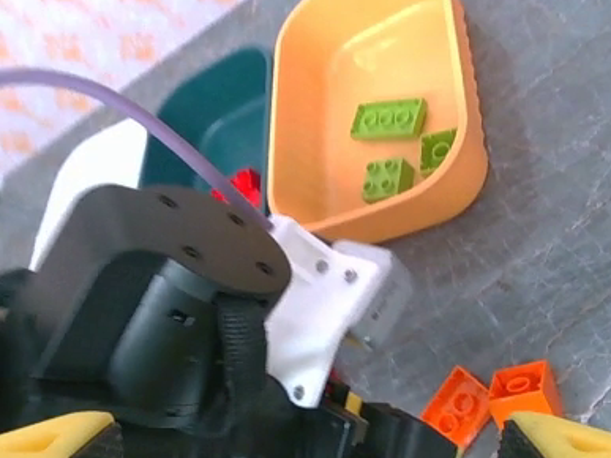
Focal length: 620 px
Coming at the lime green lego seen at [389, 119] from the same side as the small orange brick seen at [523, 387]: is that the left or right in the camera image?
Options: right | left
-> right
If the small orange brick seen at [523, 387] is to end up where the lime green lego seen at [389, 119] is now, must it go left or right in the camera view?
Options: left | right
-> left
